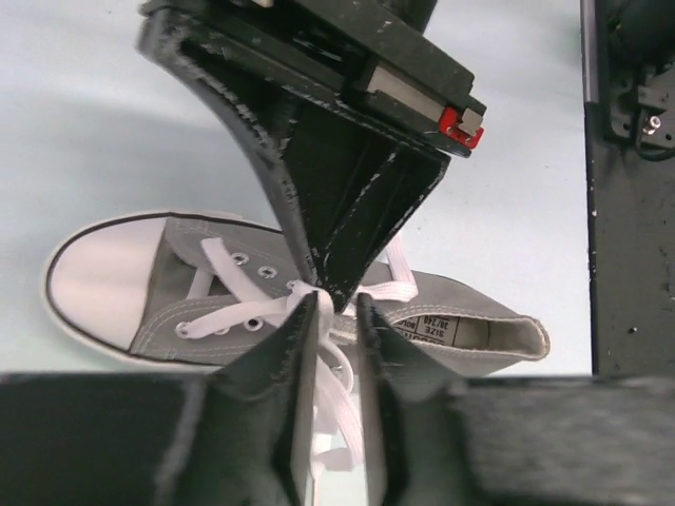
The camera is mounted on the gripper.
### If the shoe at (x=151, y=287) had to be moved to sit on the centre marker, should it go right or left?
Right.

### After a quarter turn to the left, which edge would the shoe be closer to, the bottom or top?
Bottom.

